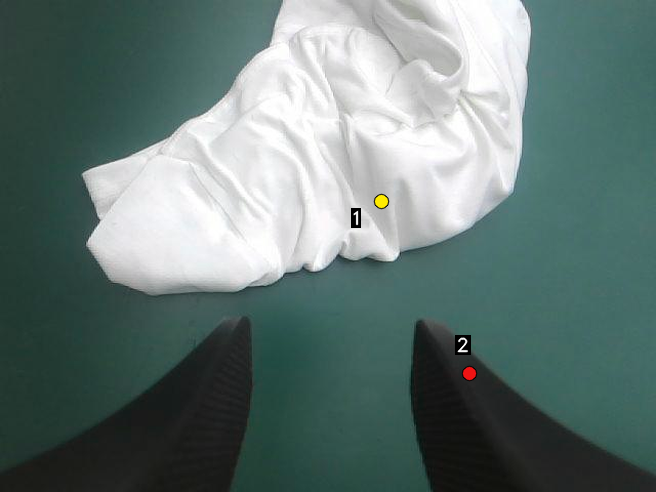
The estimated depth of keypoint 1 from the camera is 33 centimeters.
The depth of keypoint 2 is 9 centimeters.
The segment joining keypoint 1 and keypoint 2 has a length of 24 centimeters.
